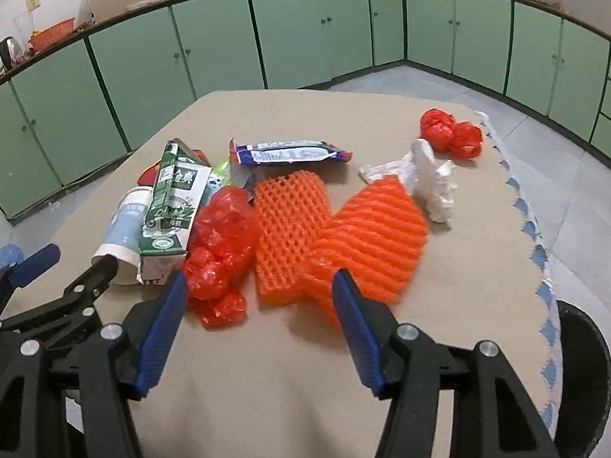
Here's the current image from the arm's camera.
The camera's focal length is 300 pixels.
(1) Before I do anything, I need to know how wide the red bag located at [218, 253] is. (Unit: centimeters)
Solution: I'd estimate 5.0 cm.
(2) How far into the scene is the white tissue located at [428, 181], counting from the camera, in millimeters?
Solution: Roughly 235 mm from the viewpoint.
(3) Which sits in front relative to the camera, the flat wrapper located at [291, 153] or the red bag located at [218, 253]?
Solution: The red bag, by the look of it.
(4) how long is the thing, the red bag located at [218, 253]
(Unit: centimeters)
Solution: It measures roughly 11.2 cm.
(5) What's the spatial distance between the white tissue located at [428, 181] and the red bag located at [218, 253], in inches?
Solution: They're about 7.5 in apart.
